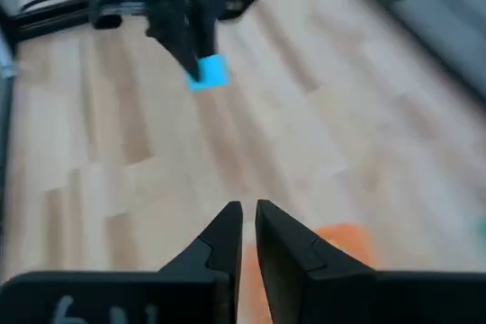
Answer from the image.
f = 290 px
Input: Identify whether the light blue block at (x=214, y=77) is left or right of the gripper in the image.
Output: Left.
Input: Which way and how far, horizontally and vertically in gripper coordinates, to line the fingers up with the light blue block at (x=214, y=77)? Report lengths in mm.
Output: 18mm to the left, 34mm up.
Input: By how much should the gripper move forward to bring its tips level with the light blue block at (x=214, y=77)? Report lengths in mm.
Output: 214mm.
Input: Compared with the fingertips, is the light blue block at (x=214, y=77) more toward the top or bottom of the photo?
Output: Top.
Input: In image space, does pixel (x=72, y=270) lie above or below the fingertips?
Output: Below.
